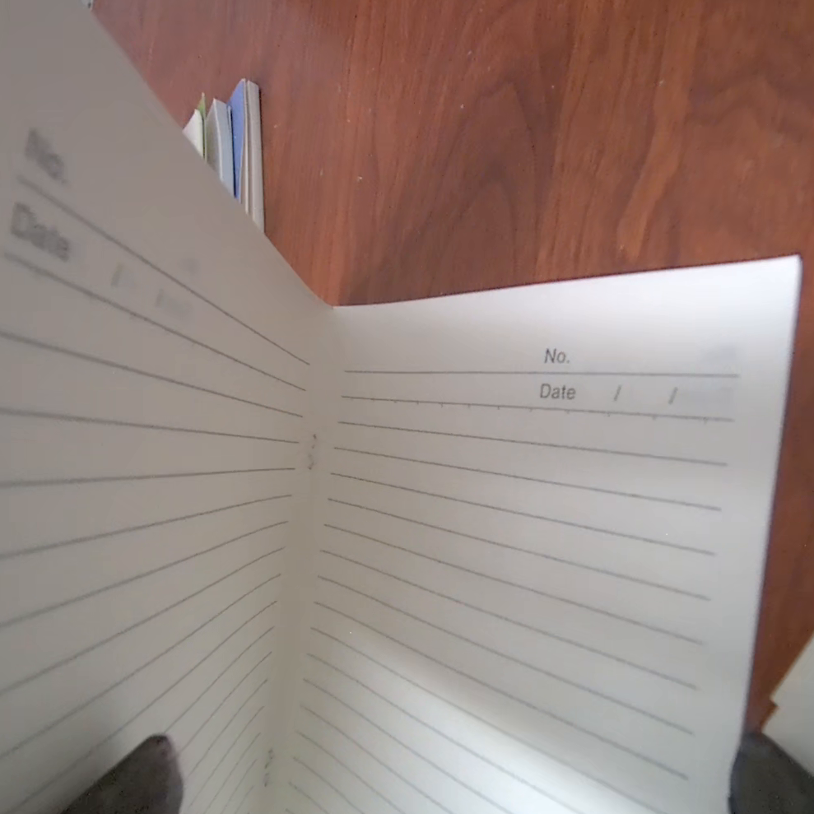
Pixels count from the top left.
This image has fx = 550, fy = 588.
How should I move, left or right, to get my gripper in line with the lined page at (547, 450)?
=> right
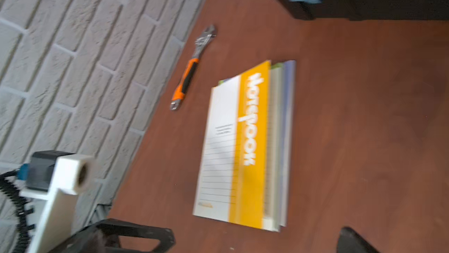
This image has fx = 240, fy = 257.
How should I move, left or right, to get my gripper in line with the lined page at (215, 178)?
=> left
